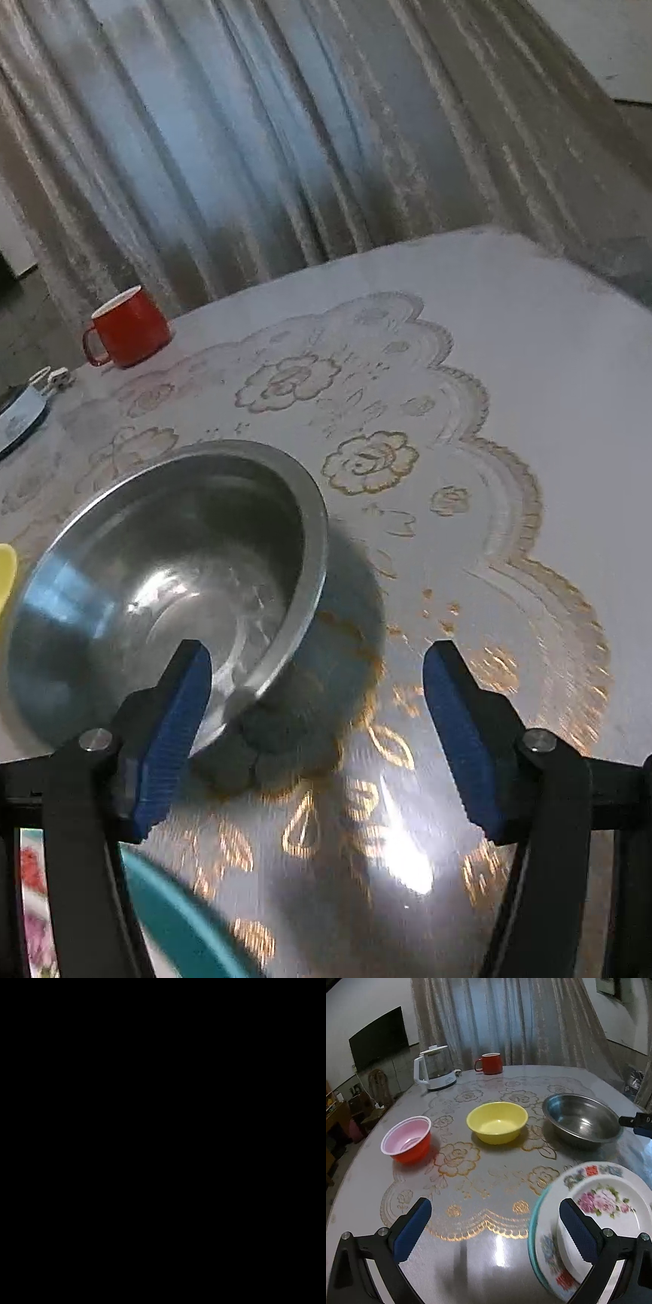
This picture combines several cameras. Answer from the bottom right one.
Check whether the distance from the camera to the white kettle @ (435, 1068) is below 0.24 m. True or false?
False.
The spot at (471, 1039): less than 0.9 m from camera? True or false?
False.
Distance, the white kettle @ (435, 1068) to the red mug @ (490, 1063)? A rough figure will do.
Around 0.23 m.
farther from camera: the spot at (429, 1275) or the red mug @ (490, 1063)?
The red mug @ (490, 1063).
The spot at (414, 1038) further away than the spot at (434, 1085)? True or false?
True.
